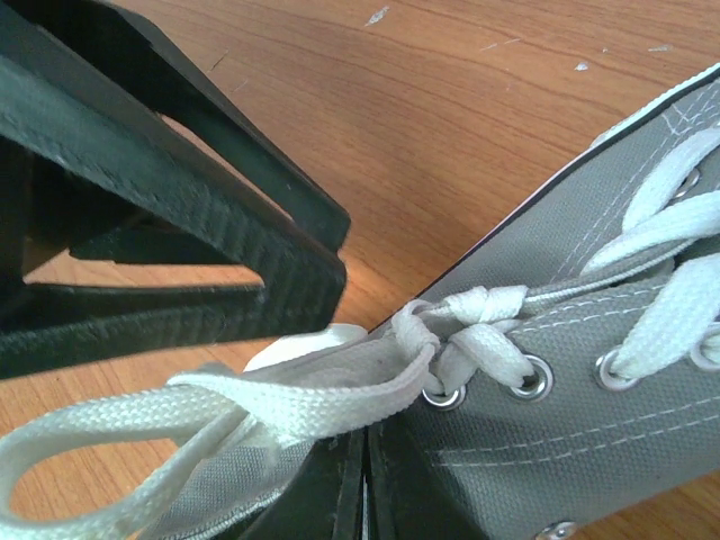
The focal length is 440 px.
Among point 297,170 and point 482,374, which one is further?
point 297,170

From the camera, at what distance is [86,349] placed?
0.081 metres

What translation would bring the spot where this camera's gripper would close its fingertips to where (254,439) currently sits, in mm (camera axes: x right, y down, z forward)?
(-23, 1, -5)

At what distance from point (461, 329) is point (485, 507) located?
0.034m

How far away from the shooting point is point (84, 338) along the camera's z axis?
0.261 feet

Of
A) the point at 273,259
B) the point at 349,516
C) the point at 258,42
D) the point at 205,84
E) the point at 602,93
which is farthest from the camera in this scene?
the point at 258,42

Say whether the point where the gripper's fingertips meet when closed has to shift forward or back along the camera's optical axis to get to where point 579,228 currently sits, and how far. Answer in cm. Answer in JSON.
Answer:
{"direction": "forward", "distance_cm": 1.9}

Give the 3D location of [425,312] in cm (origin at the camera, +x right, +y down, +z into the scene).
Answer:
(1.4, 0.9, 9.2)

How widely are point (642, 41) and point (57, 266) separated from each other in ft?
0.992

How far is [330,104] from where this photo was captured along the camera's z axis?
0.675 ft

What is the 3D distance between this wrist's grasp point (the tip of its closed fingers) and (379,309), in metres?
0.070

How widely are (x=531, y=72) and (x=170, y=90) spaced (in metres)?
0.133

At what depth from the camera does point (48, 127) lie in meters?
0.060

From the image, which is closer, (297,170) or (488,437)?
(488,437)

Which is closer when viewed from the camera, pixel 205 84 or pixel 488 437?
pixel 488 437

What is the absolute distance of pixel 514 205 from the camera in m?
0.155

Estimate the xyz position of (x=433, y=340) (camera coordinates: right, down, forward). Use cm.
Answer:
(1.4, 1.4, 8.6)

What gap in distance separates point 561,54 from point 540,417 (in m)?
0.145

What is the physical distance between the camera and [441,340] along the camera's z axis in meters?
0.092

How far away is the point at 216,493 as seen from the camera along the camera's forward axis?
0.332 ft

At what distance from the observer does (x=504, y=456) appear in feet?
0.268

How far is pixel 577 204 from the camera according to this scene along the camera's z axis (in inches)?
4.65

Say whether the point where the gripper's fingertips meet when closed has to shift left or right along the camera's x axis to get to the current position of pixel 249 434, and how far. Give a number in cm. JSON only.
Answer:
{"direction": "left", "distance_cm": 2.4}

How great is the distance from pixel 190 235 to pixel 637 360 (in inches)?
4.20

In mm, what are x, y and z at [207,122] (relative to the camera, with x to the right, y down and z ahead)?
(-37, -36, 106)

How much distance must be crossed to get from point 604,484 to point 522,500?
1.5 centimetres

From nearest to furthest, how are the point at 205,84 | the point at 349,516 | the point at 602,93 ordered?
the point at 349,516 < the point at 205,84 < the point at 602,93
